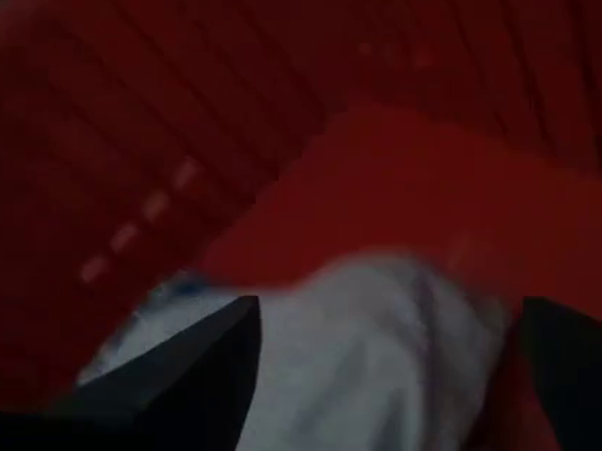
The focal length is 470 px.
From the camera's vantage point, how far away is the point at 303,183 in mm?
372

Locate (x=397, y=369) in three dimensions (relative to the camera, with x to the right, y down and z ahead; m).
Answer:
(0.034, 0.051, 0.163)

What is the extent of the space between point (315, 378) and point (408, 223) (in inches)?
5.44

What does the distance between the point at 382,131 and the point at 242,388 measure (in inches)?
11.06

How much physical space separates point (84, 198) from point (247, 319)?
28.3cm

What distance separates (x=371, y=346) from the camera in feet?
0.560

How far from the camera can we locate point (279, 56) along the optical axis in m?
0.356

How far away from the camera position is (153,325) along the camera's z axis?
28.7cm

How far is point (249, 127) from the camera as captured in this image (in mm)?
373

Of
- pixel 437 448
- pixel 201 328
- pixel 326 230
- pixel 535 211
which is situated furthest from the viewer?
pixel 326 230

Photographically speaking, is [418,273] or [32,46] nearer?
[418,273]

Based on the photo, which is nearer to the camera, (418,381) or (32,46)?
(418,381)

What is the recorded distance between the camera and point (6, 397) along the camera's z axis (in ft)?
1.184

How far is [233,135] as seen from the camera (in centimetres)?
37.1

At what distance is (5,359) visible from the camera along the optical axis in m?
0.356

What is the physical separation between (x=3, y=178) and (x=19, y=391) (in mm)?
162

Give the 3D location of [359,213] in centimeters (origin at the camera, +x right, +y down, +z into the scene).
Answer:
(4.0, -0.8, 31.3)

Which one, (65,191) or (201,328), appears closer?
(201,328)

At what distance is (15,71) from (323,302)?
0.782 feet

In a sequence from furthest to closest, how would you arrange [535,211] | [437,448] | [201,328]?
[535,211]
[437,448]
[201,328]

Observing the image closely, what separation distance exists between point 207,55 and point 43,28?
97 millimetres

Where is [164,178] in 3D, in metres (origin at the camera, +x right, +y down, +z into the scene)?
(-0.100, -0.035, 0.361)

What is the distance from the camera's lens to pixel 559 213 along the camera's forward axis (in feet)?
0.727
